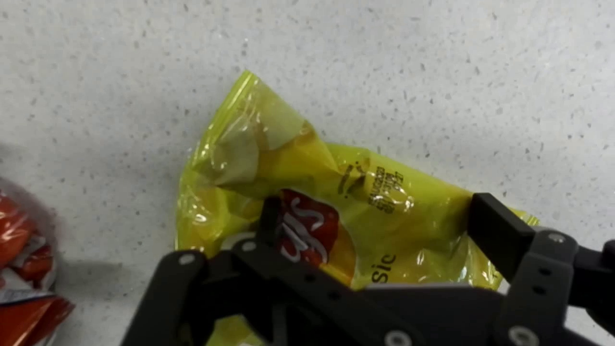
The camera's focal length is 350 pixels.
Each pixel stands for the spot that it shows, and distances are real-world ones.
Query: Based on this photo, what's the distance between the point at x=9, y=146 and the point at x=368, y=31?
Result: I'd say 17.1 cm.
Query: Based on this photo, what's the distance between the point at x=438, y=103 and the point at x=101, y=121?
Result: I'd say 15.4 cm.
Query: Based on this photo, what's the distance between the point at x=440, y=293 and the point at x=314, y=38?
Result: I'd say 11.2 cm.
Query: Does the camera see the point at x=438, y=103 at a greater distance than the point at x=440, y=293?
Result: Yes.
